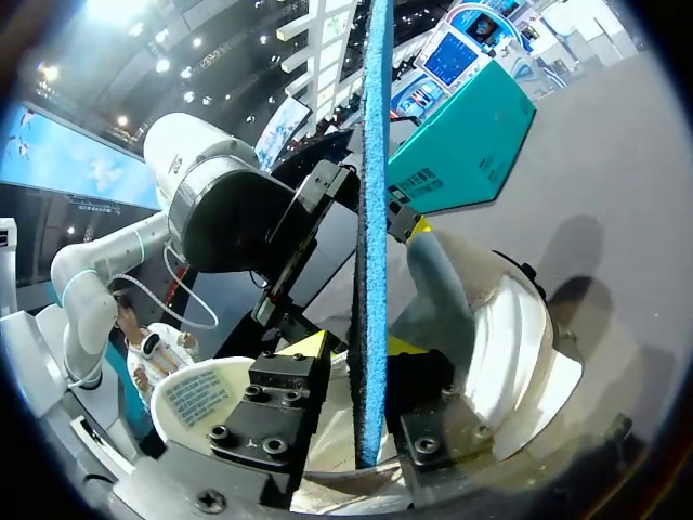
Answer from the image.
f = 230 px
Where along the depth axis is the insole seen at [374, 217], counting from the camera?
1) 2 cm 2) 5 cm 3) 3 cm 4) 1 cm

2) 5 cm

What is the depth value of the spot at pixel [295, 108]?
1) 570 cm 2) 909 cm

1) 570 cm

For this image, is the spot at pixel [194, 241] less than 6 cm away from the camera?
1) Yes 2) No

2) No

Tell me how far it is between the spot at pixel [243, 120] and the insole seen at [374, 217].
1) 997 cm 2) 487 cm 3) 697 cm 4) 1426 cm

3) 697 cm

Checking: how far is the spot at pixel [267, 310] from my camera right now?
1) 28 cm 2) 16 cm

2) 16 cm

